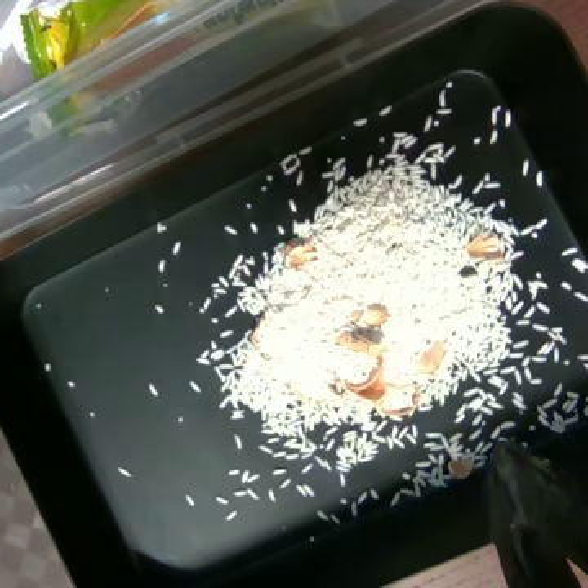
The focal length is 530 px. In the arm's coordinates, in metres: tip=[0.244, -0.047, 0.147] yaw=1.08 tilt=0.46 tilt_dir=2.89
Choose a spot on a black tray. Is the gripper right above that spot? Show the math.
Black tray: pixel (43, 316)
Where the gripper would land: (257, 373)
Gap right in the picture: about -0.107 m
Gap up in the picture: about 0.026 m
Picture right, in the arm's axes = (cos(yaw), sin(yaw)) = (cos(1.08), sin(1.08)) = (0.471, 0.882)
Picture up, in the arm's axes = (-sin(yaw), cos(yaw)) = (-0.882, 0.471)
Move = gap right * picture right + gap up * picture up = -0.107 * (0.471, 0.882) + 0.026 * (-0.882, 0.471) = (-0.073, -0.082) m
Target = tip + move = (0.244, -0.047) + (-0.073, -0.082) = (0.171, -0.129) m
Length of the move = sqrt((-0.073)^2 + (-0.082)^2) = 0.110 m
Lined up (within 0.02 m)? 0.110 >= 0.02, so no
